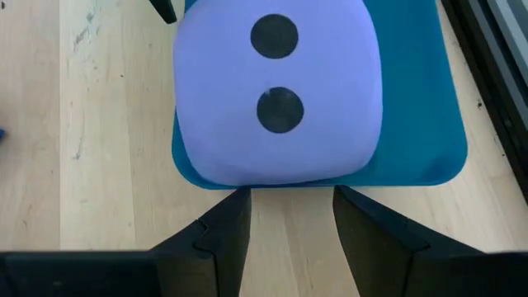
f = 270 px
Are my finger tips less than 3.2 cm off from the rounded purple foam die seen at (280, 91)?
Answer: No
